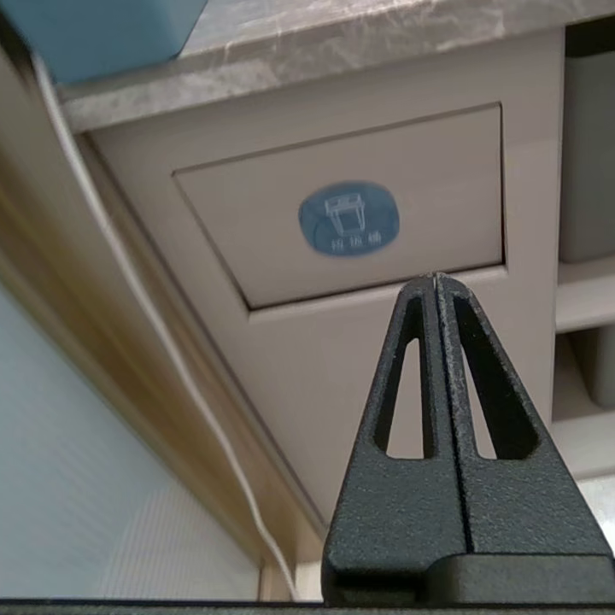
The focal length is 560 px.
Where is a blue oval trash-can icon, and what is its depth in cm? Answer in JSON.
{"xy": [348, 216], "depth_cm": 56.2}
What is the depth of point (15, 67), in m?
0.391
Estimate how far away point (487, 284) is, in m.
0.634
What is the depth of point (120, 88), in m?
0.407
